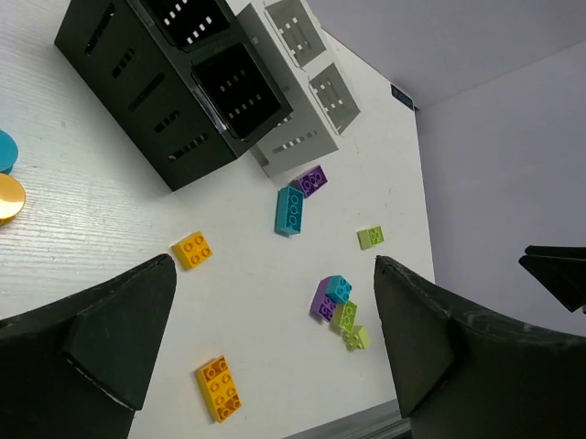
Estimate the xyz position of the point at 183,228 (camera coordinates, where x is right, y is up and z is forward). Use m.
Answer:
(-0.120, -0.006, 0.420)

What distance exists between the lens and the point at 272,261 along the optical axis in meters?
0.51

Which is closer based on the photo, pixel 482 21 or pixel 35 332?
pixel 35 332

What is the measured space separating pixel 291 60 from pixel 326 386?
45.0cm

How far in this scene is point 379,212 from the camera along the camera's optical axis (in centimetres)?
72.5

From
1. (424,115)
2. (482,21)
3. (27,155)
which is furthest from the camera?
(424,115)

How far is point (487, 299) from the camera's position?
803 millimetres

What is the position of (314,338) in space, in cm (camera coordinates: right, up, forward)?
(4.2, -17.3, 53.4)

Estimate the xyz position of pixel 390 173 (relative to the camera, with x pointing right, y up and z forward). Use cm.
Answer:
(22.8, 10.9, 78.6)

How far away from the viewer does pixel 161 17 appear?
0.38 meters

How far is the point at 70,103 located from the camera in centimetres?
35.8

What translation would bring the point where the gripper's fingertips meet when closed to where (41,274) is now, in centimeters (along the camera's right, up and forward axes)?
(-21.2, -2.9, 16.6)

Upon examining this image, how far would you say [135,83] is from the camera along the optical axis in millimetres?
334

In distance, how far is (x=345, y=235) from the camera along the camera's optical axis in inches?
24.88

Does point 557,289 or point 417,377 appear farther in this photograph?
point 557,289

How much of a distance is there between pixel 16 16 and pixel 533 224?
2.999ft

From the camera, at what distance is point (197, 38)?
1.242 ft

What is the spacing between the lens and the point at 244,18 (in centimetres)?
39.1

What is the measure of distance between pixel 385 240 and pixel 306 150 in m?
0.34

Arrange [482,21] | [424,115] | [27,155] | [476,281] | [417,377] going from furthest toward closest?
1. [424,115]
2. [476,281]
3. [482,21]
4. [27,155]
5. [417,377]

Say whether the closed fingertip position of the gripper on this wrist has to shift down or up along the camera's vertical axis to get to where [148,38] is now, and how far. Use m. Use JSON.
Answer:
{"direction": "up", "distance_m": 0.168}

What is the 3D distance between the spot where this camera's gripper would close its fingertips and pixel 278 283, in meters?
0.36

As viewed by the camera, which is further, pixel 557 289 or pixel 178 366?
pixel 557 289

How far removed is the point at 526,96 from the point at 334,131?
636 mm

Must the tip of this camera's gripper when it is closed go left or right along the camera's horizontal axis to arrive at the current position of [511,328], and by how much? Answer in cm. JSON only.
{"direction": "right", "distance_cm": 5.2}

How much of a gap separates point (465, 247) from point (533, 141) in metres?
0.28

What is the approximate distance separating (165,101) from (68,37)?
0.387 feet
